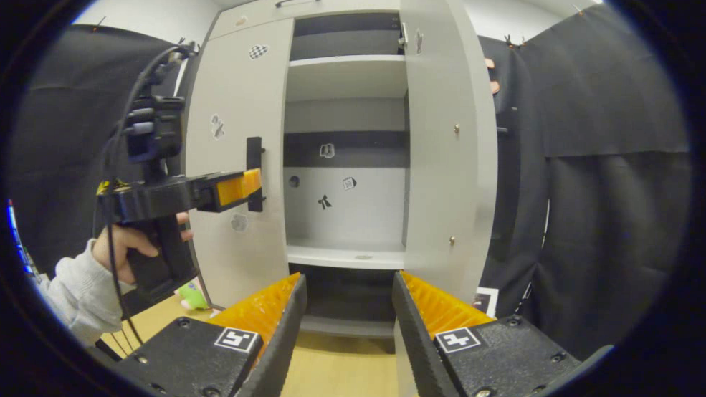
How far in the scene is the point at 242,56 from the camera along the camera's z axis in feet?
1.189

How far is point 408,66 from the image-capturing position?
0.343 m

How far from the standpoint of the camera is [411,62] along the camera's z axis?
1.037 feet

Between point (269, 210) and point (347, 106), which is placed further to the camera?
point (347, 106)

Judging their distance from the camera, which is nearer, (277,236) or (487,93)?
(487,93)

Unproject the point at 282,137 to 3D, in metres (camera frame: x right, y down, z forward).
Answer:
(-0.132, -0.128, 0.398)

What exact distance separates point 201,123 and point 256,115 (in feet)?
0.470

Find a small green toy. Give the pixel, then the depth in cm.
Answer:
(193, 295), 57.3 cm

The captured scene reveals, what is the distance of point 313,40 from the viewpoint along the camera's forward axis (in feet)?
1.595

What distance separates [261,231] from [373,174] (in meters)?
0.391

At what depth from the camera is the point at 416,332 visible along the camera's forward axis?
8.8 centimetres

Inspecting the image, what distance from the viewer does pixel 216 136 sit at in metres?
0.395

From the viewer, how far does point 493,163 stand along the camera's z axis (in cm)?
12.4

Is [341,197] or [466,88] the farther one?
[341,197]

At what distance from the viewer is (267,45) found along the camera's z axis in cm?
36.7

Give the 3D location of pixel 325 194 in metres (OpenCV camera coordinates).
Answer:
(-0.088, -0.014, 0.720)

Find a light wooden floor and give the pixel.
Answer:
(345, 383)

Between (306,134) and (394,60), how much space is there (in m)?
0.405

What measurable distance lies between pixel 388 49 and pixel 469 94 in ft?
1.990

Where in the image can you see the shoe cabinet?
(345,2)
